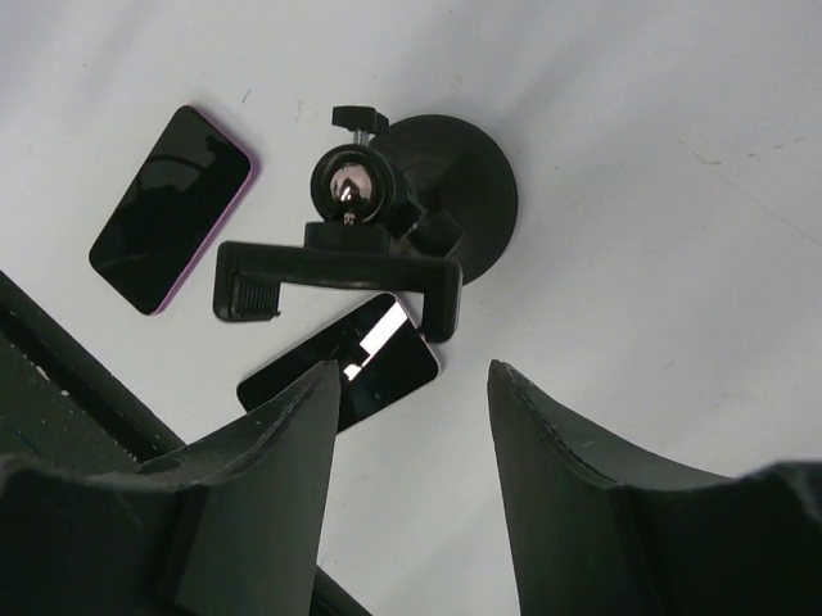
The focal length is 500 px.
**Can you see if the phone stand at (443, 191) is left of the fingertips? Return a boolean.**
False

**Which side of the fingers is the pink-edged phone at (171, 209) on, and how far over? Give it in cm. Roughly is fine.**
left by 17

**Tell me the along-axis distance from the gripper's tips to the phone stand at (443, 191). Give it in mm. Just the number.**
178

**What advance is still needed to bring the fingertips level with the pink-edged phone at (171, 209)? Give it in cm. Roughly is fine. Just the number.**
20

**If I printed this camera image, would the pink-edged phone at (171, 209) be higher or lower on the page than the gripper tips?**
Higher

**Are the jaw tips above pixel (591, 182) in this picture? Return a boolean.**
False

